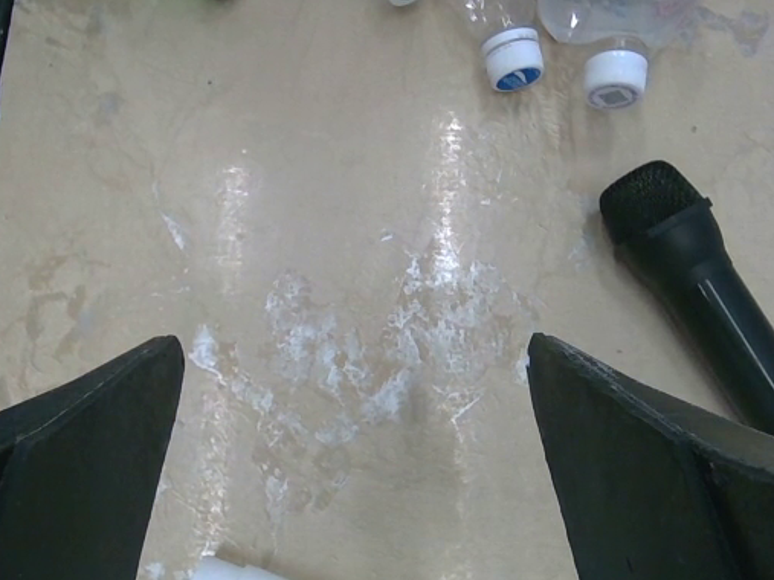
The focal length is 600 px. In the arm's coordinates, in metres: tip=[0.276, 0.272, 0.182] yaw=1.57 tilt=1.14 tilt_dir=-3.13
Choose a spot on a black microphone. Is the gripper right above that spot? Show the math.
Black microphone: pixel (660, 223)
Spot straight below the gripper: (362, 397)
Gap right in the image ≈ 0.141 m
Gap up in the image ≈ 0.077 m
Image right, in the arm's axes = (cos(yaw), sin(yaw)) = (cos(1.57), sin(1.57)) = (0.001, 1.000)
Image up, in the arm's axes = (-sin(yaw), cos(yaw)) = (-1.000, 0.001)
Move = gap right · image right + gap up · image up = 0.141 · (0.001, 1.000) + 0.077 · (-1.000, 0.001) = (-0.077, 0.141) m
Target = tip + move = (0.276, 0.272) + (-0.077, 0.141) = (0.199, 0.413) m
Distance to move = √((-0.077)² + 0.141²) = 0.161 m
Lined up (within 0.02 m)? 0.161 ≥ 0.02, so no
